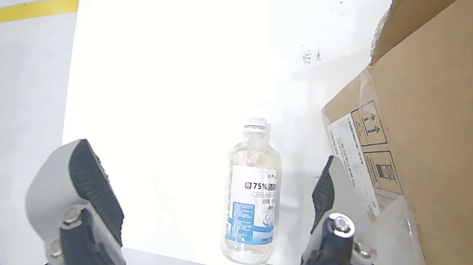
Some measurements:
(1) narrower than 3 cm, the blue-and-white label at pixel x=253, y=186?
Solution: no
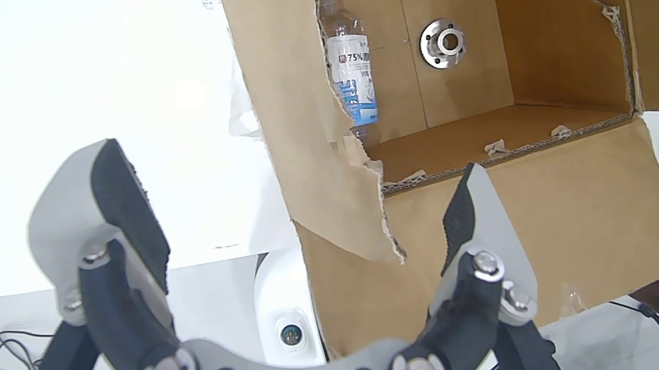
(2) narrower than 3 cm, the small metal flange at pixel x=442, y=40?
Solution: no
